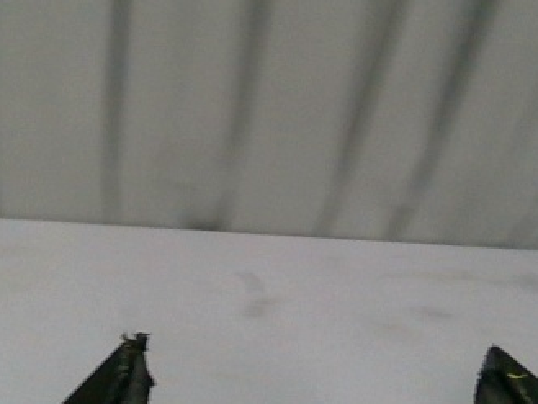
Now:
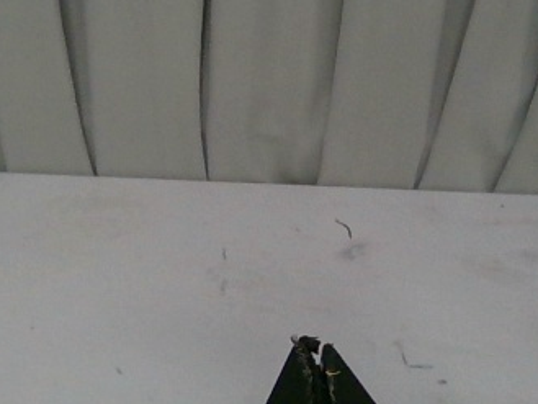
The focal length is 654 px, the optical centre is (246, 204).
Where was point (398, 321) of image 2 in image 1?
[300, 386]
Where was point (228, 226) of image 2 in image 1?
[133, 278]
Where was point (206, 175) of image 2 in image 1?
[113, 219]
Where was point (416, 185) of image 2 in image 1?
[321, 233]
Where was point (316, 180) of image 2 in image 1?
[224, 227]
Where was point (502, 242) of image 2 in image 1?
[400, 297]
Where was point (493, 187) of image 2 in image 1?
[393, 237]
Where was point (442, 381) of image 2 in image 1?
out of view
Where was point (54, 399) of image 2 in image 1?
out of view
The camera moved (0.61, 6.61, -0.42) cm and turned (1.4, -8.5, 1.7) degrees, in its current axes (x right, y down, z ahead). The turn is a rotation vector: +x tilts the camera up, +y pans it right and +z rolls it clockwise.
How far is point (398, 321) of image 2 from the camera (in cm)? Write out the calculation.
Same point in image 1: (300, 386)
Lens distortion: small
Corrected for the turn = (300, 386) rotated by (-1.4, 8.5, -1.7) degrees = (406, 405)
Parallax in y = 405 − 321 = 84 px
Pixels from centre = 405 − 204 = 201 px
Depth = (focal length × move down − pixels from centre × move ahead) ÷ parallax = (654 × 6.61 − 201 × (-0.42)) ÷ 84 = (4322.94 − (-84.42)) ÷ 84 = 4407.36 ÷ 84 = 52.5 cm
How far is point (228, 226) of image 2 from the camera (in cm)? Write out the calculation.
Same point in image 1: (133, 278)
Lens distortion: small
Corrected for the turn = (133, 278) rotated by (-1.4, 8.5, -1.7) degrees = (233, 295)
Parallax in y = 295 − 226 = 69 px
Pixels from centre = 295 − 204 = 91 px
Depth = (focal length × move down − pixels from centre × move ahead) ÷ parallax = (654 × 6.61 − 91 × (-0.42)) ÷ 69 = (4322.94 − (-38.22)) ÷ 69 = 4361.16 ÷ 69 = 63.2 cm
